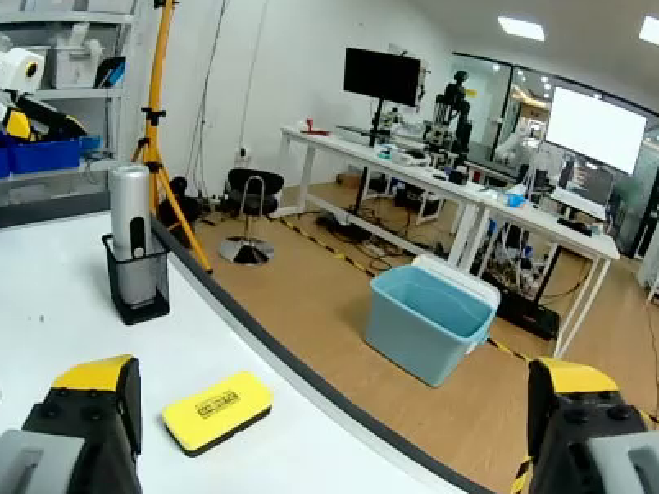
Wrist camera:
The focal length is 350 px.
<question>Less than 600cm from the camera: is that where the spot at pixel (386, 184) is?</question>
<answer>yes</answer>
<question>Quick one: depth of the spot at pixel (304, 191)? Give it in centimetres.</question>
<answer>293.8cm</answer>
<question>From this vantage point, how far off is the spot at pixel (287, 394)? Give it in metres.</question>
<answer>0.360m</answer>
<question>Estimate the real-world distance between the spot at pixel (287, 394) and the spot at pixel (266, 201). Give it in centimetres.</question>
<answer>161.0cm</answer>
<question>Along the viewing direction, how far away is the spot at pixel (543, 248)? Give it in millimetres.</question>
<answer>2936mm</answer>
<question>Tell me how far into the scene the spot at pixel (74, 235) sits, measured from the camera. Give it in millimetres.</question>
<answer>532mm</answer>
